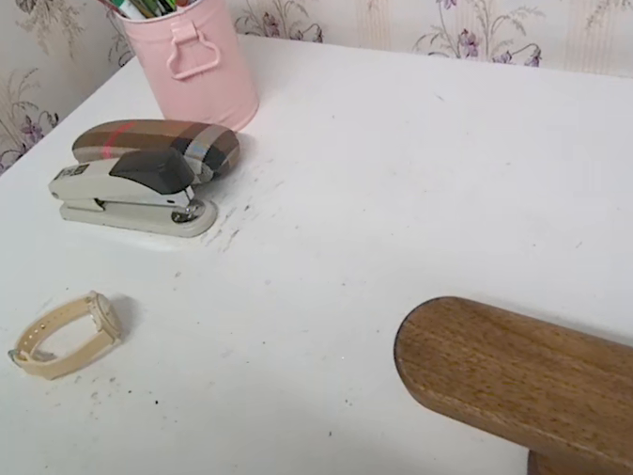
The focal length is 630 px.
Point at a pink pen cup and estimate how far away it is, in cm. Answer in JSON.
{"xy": [196, 71], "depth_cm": 53.4}
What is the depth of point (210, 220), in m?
0.510
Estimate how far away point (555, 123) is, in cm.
49.5
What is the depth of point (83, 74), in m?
0.757
